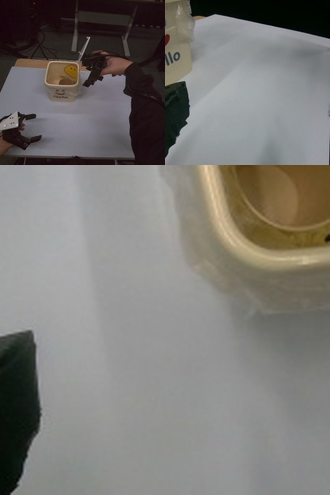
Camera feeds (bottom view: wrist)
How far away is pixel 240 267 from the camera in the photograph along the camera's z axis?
0.613ft

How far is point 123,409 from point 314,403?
13.6cm

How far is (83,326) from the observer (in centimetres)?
32.2

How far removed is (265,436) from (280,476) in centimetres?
3.1

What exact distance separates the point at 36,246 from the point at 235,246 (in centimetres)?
18.6

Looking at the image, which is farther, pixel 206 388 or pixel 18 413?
pixel 206 388

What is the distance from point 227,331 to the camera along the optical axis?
326mm

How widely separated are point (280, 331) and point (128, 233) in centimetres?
12.8

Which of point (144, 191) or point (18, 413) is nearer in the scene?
point (18, 413)

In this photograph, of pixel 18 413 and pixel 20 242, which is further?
pixel 20 242

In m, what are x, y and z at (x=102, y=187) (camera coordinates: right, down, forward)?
(-0.043, -0.099, 0.322)

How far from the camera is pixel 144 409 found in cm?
32.4

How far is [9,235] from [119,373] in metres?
0.121

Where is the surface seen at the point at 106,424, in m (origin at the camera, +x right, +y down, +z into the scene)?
(-0.040, 0.066, 0.323)

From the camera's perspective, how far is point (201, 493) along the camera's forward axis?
0.325 m

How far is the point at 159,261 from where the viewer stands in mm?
324

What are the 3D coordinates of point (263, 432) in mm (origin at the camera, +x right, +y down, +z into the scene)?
(71, 74, 327)

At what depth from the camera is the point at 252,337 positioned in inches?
12.85

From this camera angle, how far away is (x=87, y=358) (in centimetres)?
32.2

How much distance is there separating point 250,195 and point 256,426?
16.2 centimetres

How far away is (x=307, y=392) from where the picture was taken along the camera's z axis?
1.076ft
